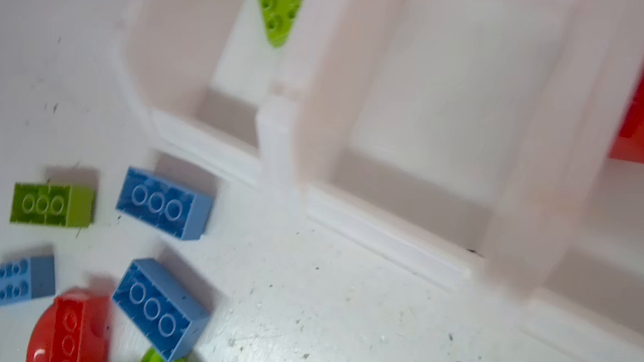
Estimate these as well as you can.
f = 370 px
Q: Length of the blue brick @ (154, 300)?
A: 7.0 cm.
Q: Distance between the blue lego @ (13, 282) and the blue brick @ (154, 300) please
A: 14.3 cm.
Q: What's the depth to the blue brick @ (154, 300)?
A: 25.7 cm.
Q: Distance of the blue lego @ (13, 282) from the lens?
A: 30.1 cm.
